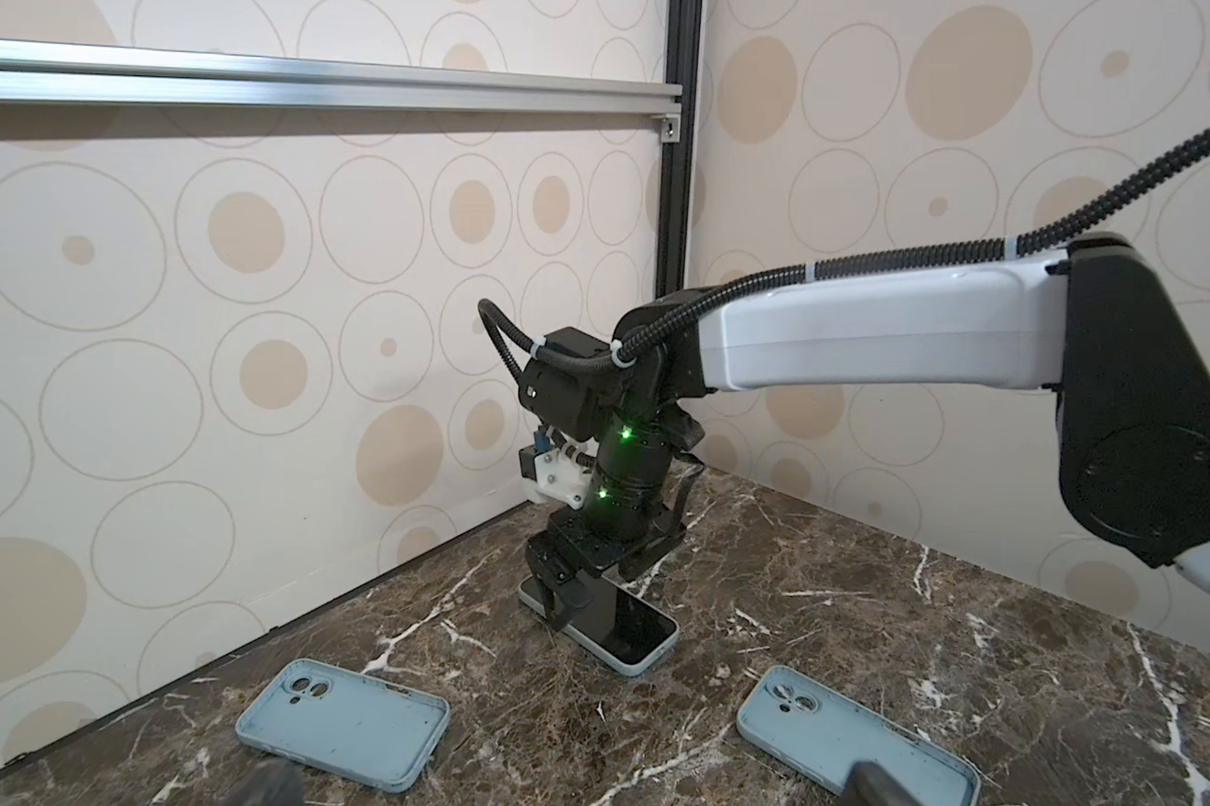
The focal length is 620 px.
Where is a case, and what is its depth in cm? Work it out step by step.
Pixel: (330, 716)
Edge pixels: (326, 770), (358, 674)
Apparent size = sqrt((358 - 326)**2 + (770 - 674)**2) = 101 px
Actual size ~ 7.4 cm
Distance = focal length * actual size / apparent size = 620 * 7.4 / 101 = 45.4 cm
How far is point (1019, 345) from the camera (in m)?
0.290
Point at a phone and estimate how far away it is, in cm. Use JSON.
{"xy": [616, 629], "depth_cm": 54.1}
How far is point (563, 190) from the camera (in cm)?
71.1
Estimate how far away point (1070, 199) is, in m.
0.561
